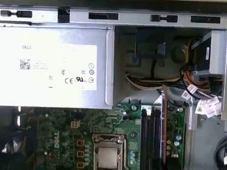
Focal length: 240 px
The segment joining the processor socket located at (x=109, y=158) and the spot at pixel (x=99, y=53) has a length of 20.4 centimeters.
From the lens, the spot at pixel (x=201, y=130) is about 37.7 centimeters away.
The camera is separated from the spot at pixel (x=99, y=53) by 23.6 centimeters.
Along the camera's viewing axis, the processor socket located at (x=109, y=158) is 37.9 centimeters out.
